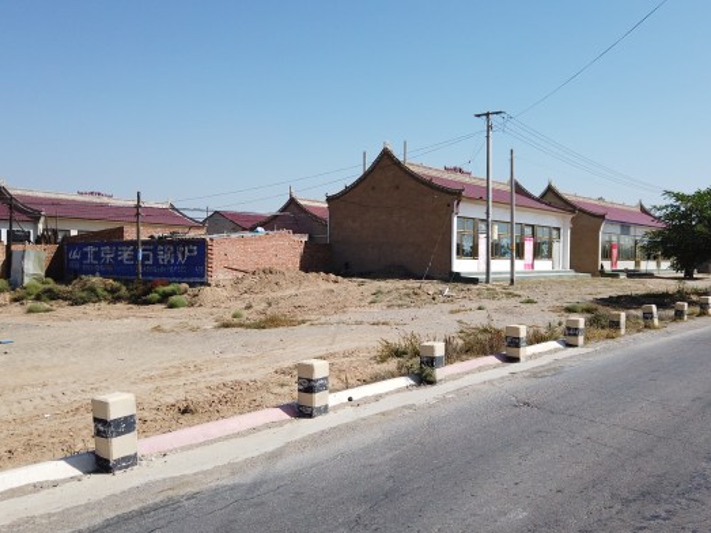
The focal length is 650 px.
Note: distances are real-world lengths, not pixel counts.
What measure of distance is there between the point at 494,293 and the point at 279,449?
21699 millimetres

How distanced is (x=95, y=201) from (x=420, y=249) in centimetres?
2743

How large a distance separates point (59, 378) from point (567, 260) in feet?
120

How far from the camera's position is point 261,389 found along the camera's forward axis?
29.9ft

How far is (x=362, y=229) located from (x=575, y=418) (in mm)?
29757

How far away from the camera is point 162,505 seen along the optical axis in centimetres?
494

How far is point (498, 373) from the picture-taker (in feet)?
33.1

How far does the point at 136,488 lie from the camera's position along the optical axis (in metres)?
5.30

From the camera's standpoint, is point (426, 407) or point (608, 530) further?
point (426, 407)

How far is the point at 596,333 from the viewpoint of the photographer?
14439 millimetres

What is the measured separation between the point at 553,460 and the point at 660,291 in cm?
2699

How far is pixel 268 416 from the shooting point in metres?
7.38

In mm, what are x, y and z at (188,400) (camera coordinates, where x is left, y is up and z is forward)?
(2145, -1722, 8419)

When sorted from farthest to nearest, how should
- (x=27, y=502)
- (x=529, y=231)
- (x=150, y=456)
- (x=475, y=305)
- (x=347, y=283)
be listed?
(x=529, y=231) → (x=347, y=283) → (x=475, y=305) → (x=150, y=456) → (x=27, y=502)

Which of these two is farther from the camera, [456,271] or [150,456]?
[456,271]

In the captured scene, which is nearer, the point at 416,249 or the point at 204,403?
the point at 204,403

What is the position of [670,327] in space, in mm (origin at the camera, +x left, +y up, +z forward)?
(-8323, -1596, 16781)

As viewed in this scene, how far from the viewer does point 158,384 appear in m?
10.0

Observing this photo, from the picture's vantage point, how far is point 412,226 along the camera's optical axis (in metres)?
34.2

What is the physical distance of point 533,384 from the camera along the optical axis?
9.17 m

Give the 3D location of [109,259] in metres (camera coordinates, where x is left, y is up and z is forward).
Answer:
(12.17, 0.37, 32.60)

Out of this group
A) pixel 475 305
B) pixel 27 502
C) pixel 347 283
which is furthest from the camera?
pixel 347 283

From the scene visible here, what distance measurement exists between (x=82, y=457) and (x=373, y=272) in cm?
2997
